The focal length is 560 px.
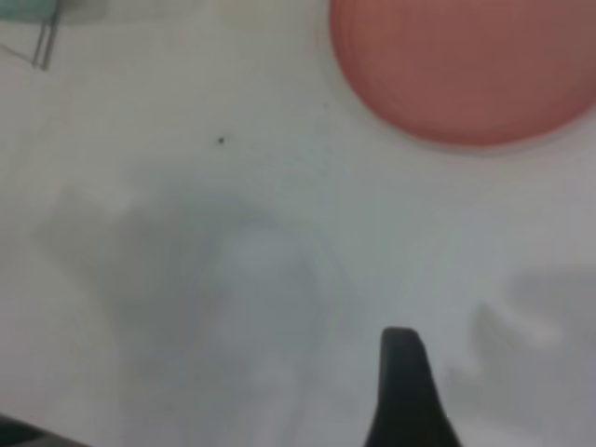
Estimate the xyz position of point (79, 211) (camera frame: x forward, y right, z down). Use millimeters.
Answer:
(463, -173, -13)

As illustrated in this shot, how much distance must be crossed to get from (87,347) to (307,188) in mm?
214

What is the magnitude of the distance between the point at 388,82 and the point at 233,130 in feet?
0.395

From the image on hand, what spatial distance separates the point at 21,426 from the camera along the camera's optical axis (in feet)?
1.492

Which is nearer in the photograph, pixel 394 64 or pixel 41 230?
pixel 394 64

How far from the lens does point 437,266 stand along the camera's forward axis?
1.212ft

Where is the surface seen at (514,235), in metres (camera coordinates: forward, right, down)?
(0.358, 0.139, 0.004)

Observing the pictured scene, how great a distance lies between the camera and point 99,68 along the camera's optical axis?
475mm

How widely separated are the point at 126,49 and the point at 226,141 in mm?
125

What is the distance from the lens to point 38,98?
0.490 metres

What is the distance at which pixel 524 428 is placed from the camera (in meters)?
0.340

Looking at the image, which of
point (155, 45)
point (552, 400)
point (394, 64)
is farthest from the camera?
point (155, 45)

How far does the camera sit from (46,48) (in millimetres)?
494

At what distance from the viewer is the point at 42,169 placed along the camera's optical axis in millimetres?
480

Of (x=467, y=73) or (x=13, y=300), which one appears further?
(x=13, y=300)

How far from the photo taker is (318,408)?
381 mm

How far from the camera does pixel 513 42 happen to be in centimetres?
37.1

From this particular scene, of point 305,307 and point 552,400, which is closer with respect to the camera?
point 552,400

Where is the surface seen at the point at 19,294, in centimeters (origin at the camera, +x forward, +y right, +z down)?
(47.1, -22.5, 5.5)

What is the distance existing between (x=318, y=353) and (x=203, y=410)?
0.312 ft

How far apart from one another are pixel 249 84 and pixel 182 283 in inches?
6.26

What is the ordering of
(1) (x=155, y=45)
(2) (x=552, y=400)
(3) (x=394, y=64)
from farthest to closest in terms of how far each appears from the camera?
(1) (x=155, y=45)
(3) (x=394, y=64)
(2) (x=552, y=400)

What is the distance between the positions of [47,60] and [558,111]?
407 millimetres
